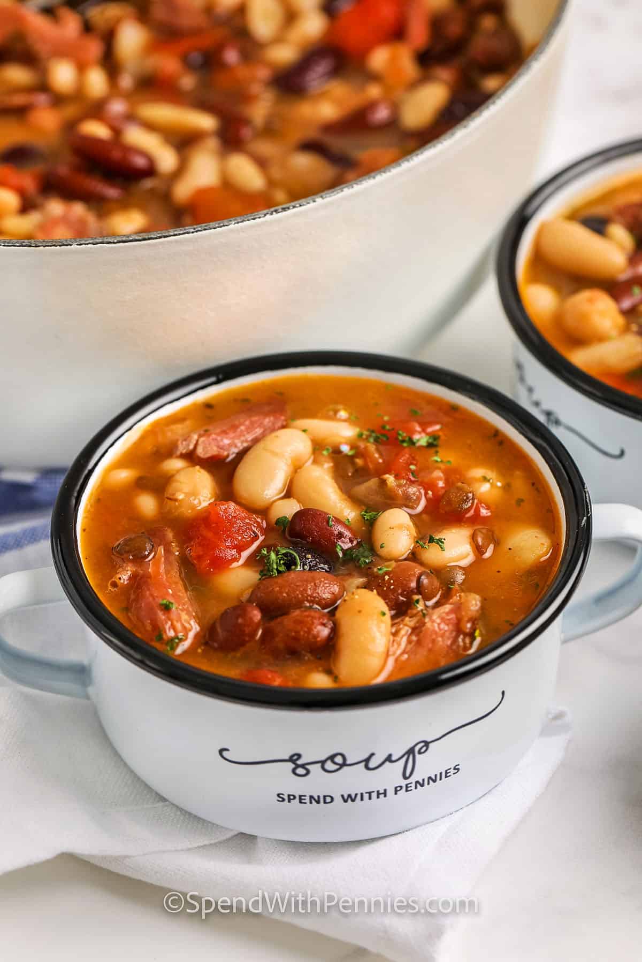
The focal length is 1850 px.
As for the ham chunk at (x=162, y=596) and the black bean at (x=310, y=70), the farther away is the black bean.
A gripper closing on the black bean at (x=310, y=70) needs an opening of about 0.010 m.
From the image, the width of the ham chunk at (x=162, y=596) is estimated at 0.012 m.
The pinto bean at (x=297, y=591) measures 0.007 m across.
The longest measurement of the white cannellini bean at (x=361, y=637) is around 0.019 m.
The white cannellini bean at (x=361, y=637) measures 0.011 m across.
